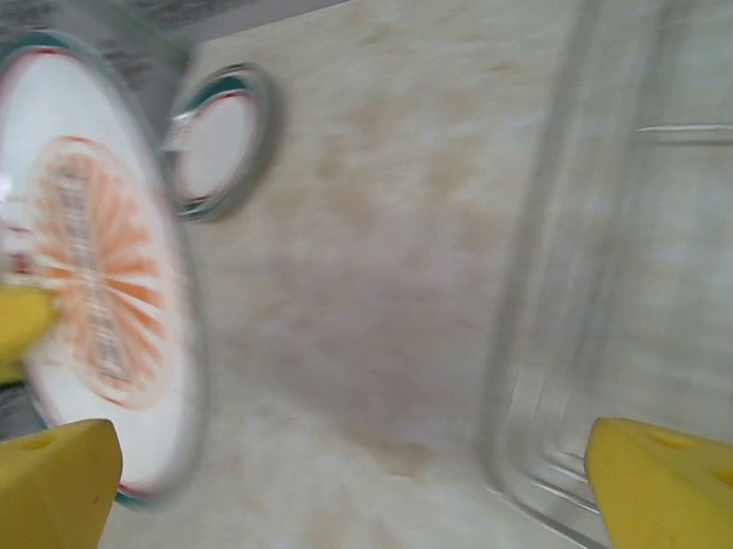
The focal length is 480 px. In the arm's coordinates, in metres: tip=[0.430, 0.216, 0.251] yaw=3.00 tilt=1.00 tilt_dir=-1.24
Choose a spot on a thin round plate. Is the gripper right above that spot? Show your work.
Thin round plate: pixel (74, 204)
Spot straight below the gripper: (592, 453)
Error right in the picture ≈ -0.124 m
Error up in the picture ≈ 0.089 m
Picture right, in the arm's axes = (cos(yaw), sin(yaw)) = (cos(3.00), sin(3.00)) = (-0.990, 0.141)
Picture up, in the arm's axes = (-sin(yaw), cos(yaw)) = (-0.141, -0.990)
Move = error right × picture right + error up × picture up = -0.124 × (-0.990, 0.141) + 0.089 × (-0.141, -0.990) = (0.110, -0.106) m
New position = tip + move = (0.430, 0.216) + (0.110, -0.106) = (0.540, 0.110) m
Distance to move = √(0.110² + (-0.106)²) = 0.153 m
Lined up (within 0.02 m)? 0.153 ≥ 0.02, so no
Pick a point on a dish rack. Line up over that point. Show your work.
Dish rack: pixel (618, 321)
Spot straight below the gripper: (592, 453)
Error right in the picture ≈ 0.028 m
Error up in the picture ≈ 0.072 m
Picture right, in the arm's axes = (cos(yaw), sin(yaw)) = (cos(3.00), sin(3.00)) = (-0.990, 0.141)
Picture up, in the arm's axes = (-sin(yaw), cos(yaw)) = (-0.141, -0.990)
Move = error right × picture right + error up × picture up = 0.028 × (-0.990, 0.141) + 0.072 × (-0.141, -0.990) = (-0.038, -0.067) m
New position = tip + move = (0.430, 0.216) + (-0.038, -0.067) = (0.392, 0.149) m
Distance to move = √((-0.038)² + (-0.067)²) = 0.077 m
Already lined up (within 0.02 m)? 0.077 ≥ 0.02, so no
